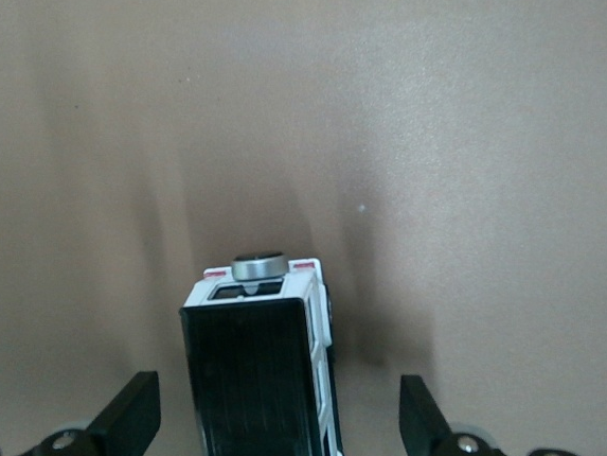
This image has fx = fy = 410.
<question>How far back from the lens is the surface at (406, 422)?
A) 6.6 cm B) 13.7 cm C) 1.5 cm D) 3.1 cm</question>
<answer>B)</answer>
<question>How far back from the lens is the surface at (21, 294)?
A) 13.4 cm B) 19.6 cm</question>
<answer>B)</answer>
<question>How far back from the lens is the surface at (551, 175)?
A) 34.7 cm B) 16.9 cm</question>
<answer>B)</answer>
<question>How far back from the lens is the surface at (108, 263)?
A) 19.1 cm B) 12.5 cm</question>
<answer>A)</answer>
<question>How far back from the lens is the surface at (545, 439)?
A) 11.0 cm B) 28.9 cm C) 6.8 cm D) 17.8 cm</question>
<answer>D)</answer>
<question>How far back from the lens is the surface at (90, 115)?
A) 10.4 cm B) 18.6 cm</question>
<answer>B)</answer>
